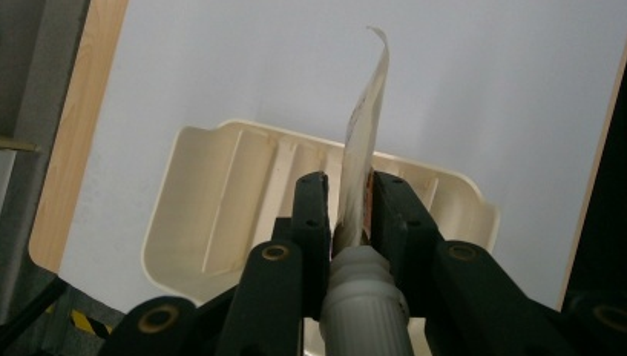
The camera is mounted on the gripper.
**Question:** Please tell me whether the tray at x=219, y=204 or the spot at x=121, y=283 is farther from the camera. Answer in a sentence.
**Answer:** That would be the spot at x=121, y=283.

**Question:** Please tell me whether the spot at x=425, y=89 or the spot at x=69, y=132 is farther from the camera. Answer in a sentence.
**Answer:** That would be the spot at x=69, y=132.

**Question:** Please tell me whether the spot at x=123, y=238 or the spot at x=515, y=223 is farther from the camera. Answer in a sentence.
**Answer:** That would be the spot at x=123, y=238.

**Question:** Tell me how far into the scene the spot at x=167, y=89 sits, measured from the camera. Tell me briefly.
**Answer:** 373 millimetres from the camera.

**Question:** Tell me the distance between the spot at x=123, y=238 and the tray at x=219, y=204. Answer in a sentence.
**Answer:** I get 182 millimetres.

**Question:** Is the spot at x=151, y=83 in excess of 850 millimetres from the lens?
**Answer:** no

**Question:** What is the direct line distance between the spot at x=167, y=89 and the spot at x=121, y=283? Tell me briefly.
**Answer:** Roughly 225 millimetres in a straight line.

